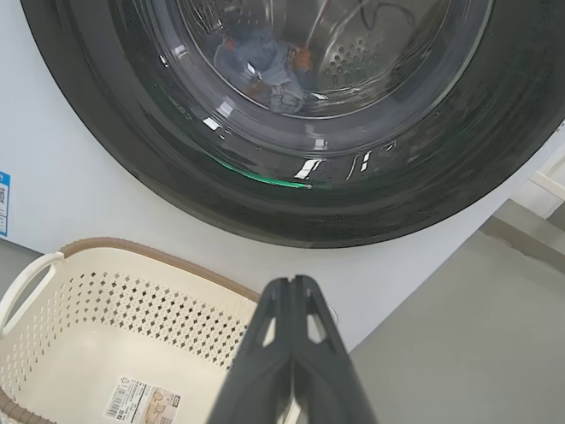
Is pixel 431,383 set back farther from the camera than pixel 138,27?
yep
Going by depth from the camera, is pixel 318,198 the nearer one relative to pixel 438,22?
nope
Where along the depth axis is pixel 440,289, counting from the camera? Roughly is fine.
37 inches, roughly.
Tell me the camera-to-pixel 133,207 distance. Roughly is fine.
About 20 inches from the camera.
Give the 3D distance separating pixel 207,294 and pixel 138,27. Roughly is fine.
approx 12 inches
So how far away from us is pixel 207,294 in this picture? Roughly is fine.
The camera is 21 inches from pixel 207,294.
